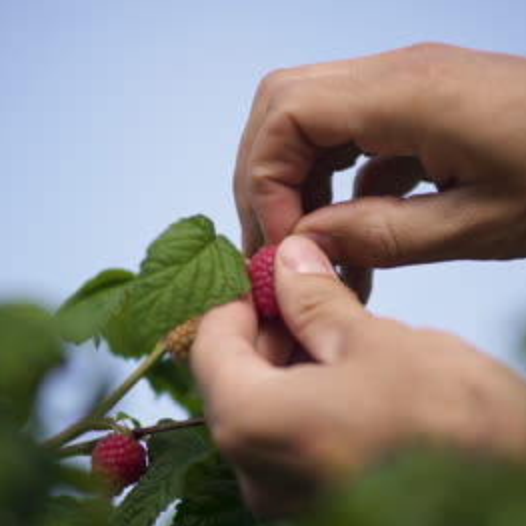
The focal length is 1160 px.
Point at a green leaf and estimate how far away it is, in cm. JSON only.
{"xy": [177, 285], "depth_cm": 44.6}
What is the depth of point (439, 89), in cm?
48.7
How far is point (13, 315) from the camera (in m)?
0.274
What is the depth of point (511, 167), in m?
0.492
